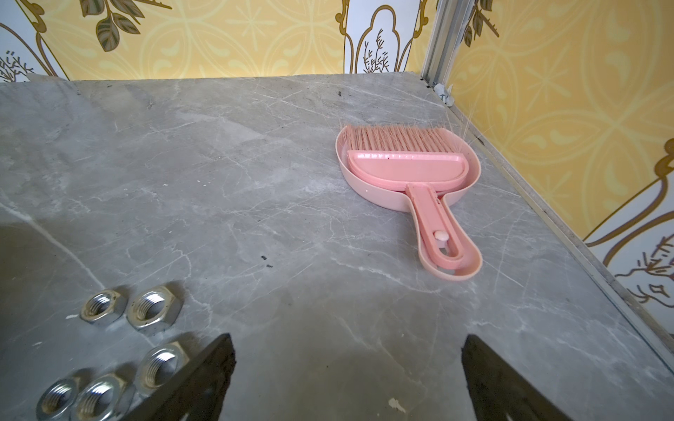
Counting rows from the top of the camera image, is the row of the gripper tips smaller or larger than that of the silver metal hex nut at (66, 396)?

smaller

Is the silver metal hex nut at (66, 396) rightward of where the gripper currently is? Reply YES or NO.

NO

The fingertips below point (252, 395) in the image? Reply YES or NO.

NO

